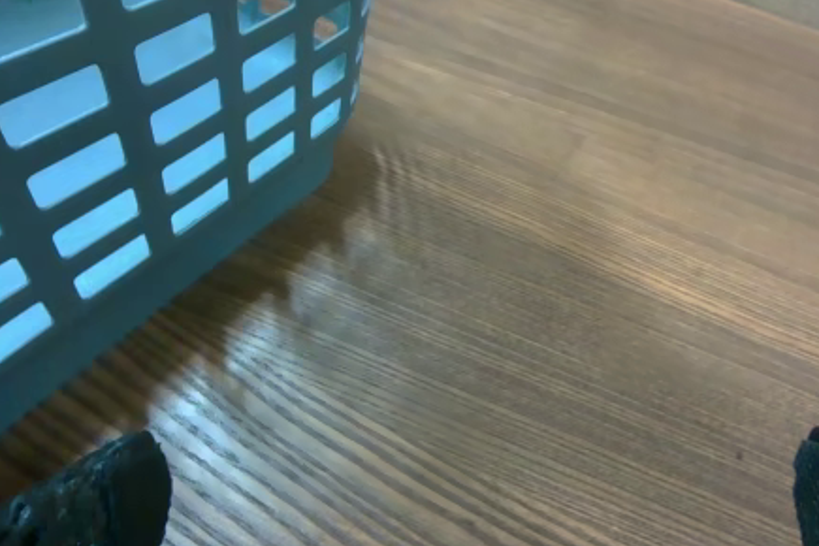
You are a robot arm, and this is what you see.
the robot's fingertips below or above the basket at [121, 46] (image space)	Below.
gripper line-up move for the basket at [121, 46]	Left 4 inches, up 2 inches.
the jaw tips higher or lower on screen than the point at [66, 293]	Lower.
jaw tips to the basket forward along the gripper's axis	3 inches.
